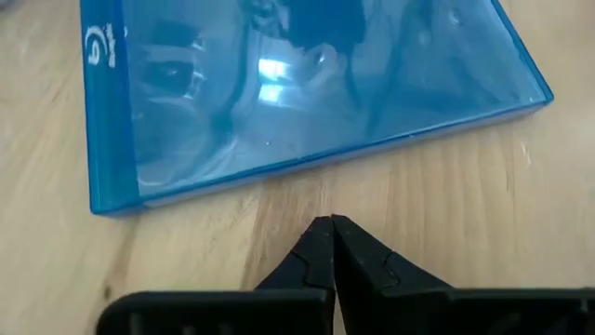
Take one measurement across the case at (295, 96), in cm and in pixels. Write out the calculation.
Physical span ≈ 17.5 cm
Opposite edges: (86, 107), (546, 85)
Apparent span = √((546 − 86)² + (107 − 85)²) = 461 px
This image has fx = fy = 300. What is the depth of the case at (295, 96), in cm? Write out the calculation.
Depth = focal length × physical span / apparent span = 300 × 17.5 / 461 = 11.4 cm
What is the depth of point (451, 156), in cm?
11.3
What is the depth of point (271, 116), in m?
0.116
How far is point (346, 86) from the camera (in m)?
0.118
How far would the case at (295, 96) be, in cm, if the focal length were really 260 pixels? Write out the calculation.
Depth = focal length × physical span / apparent span = 260 × 17.5 / 461 = 9.9 cm
